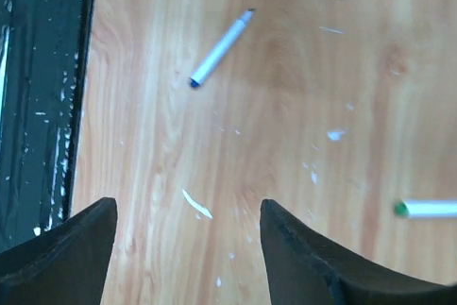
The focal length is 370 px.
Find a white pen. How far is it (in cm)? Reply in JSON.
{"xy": [234, 32], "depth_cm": 32.3}
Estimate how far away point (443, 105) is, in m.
0.33
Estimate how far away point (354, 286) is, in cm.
6.3
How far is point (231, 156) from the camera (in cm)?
32.6
